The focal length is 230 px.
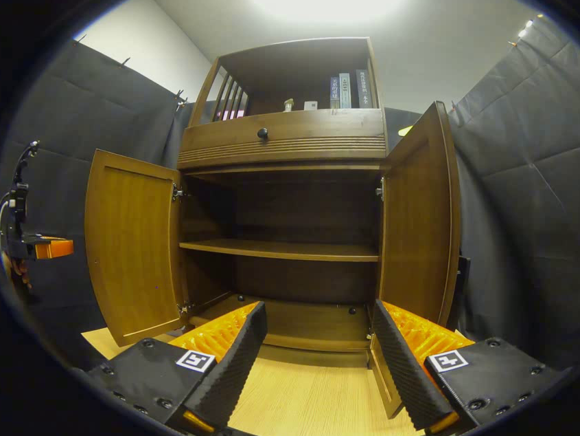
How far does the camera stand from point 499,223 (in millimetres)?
639

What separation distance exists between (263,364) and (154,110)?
4.275 ft

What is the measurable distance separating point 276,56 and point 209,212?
686 millimetres

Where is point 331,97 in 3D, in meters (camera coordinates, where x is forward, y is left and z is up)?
(0.627, -0.124, 0.457)

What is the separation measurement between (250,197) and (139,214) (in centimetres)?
46.0

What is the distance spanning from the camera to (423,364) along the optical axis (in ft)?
0.20

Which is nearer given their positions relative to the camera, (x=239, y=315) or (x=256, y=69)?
(x=239, y=315)

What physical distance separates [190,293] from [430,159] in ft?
2.21

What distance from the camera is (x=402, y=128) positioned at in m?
1.14

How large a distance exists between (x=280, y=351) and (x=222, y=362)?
0.57 metres

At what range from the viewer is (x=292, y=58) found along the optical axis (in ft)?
2.03

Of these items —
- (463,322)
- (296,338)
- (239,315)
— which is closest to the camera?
(239,315)

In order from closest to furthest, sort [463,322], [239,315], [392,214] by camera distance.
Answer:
[239,315] < [392,214] < [463,322]

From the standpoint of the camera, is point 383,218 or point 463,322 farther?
point 463,322

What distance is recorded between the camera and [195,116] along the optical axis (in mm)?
539

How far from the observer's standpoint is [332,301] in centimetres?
83.0

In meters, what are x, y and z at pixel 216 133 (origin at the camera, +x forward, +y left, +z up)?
(0.506, 0.194, 0.240)

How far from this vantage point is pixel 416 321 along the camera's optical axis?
0.330 feet

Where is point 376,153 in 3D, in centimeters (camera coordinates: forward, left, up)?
(41.1, -17.5, 15.1)

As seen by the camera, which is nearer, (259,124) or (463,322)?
(259,124)

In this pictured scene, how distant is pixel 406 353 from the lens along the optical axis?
73 millimetres

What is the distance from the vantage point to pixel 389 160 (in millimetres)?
366

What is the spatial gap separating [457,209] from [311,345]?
515mm
